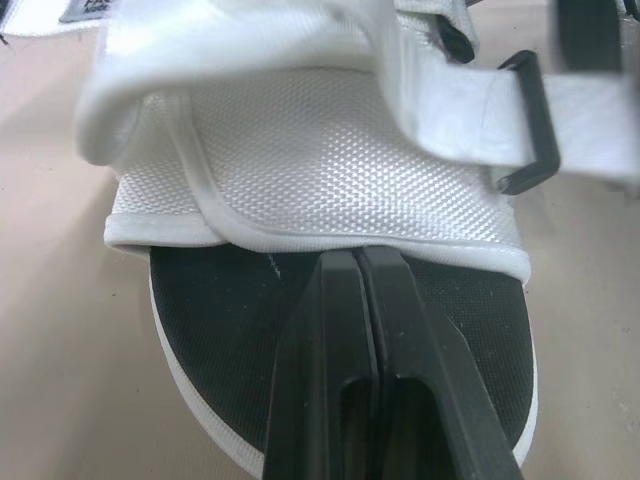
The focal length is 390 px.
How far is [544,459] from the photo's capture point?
0.312ft

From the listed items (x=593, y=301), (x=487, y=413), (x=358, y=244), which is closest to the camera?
(x=487, y=413)

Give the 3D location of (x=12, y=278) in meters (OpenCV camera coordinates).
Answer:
(-0.117, 0.014, 0.147)

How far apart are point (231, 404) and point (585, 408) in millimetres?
92

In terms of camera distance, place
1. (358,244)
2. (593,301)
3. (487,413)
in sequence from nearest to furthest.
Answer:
(487,413) < (358,244) < (593,301)

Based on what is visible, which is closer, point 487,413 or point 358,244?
point 487,413

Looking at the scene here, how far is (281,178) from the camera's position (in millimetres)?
96

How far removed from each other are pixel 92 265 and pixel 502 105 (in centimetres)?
14.8

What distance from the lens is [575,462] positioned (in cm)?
9.4

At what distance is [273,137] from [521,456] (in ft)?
0.309

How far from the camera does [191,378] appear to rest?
9.2cm

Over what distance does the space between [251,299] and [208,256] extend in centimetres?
1.7

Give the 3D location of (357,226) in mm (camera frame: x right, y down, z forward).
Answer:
(8, -3, 92)

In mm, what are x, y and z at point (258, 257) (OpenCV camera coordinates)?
(-16, 4, 100)

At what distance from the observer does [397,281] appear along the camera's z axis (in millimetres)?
70

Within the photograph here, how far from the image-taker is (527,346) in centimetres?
9.7

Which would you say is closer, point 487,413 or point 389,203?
point 487,413

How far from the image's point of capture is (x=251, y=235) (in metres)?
0.095

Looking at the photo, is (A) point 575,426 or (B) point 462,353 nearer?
(B) point 462,353

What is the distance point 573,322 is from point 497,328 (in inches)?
1.59

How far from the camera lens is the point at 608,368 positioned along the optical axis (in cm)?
10.9

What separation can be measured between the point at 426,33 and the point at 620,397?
10.9 cm

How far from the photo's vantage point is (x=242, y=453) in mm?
84
